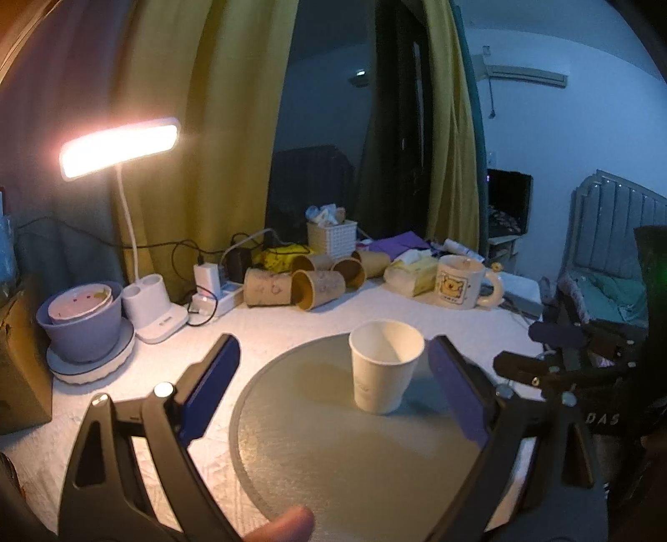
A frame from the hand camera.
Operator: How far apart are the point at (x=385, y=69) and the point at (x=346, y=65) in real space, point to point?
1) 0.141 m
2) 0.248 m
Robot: 2)
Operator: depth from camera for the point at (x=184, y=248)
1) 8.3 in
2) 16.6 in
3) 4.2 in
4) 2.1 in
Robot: 2)
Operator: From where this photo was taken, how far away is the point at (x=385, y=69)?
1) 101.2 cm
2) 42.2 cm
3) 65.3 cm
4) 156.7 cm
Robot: 1)
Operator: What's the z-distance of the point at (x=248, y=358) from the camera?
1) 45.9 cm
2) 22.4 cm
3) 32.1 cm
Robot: 3)
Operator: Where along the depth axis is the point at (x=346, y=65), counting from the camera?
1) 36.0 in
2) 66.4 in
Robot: 1)
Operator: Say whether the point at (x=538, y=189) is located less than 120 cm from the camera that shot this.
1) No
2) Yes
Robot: 1)
